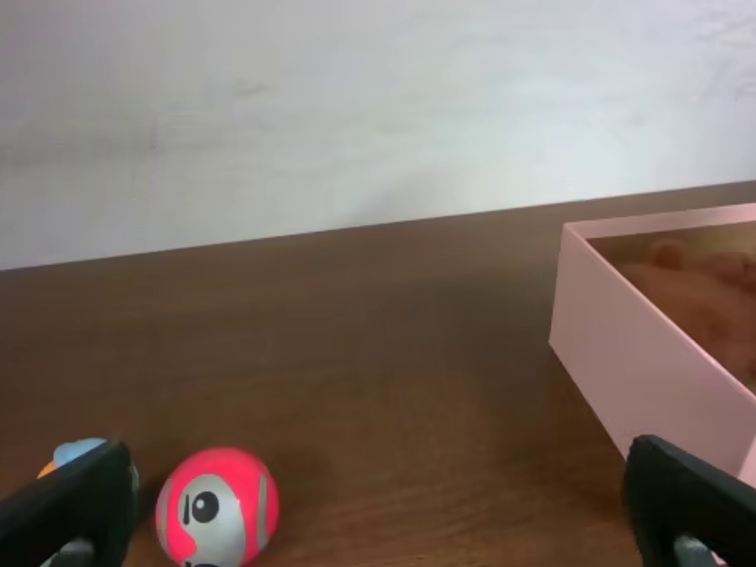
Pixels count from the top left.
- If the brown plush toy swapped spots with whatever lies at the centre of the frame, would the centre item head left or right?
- right
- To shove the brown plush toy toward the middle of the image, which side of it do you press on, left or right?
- right
